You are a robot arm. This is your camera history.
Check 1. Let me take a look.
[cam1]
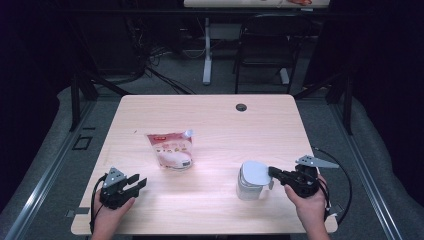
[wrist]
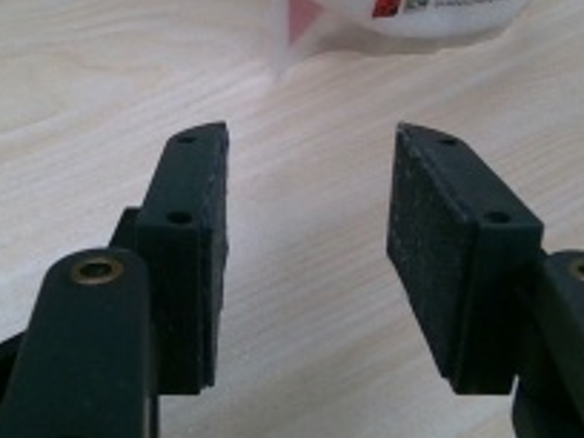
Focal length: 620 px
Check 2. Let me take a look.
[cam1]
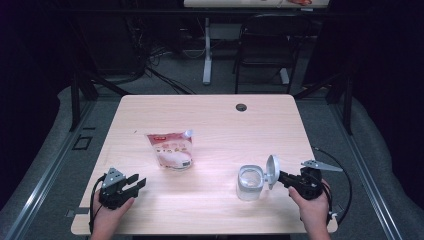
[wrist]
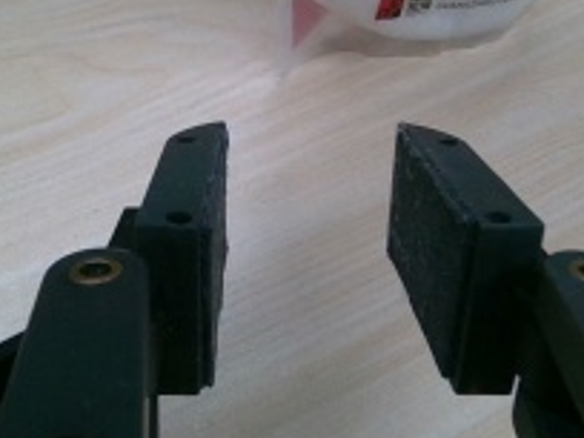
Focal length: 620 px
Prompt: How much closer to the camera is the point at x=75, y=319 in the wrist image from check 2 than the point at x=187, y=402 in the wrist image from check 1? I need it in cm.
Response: 7.3 cm

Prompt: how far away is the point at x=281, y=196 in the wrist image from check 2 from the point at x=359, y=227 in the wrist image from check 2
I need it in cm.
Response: Roughly 2.2 cm

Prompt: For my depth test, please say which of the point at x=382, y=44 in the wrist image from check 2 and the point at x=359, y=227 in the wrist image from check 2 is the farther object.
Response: The point at x=382, y=44 in the wrist image from check 2

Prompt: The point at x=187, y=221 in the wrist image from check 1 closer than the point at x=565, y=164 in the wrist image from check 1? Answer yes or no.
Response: Yes

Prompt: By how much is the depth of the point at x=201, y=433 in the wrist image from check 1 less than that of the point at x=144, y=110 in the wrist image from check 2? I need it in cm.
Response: 4.4 cm

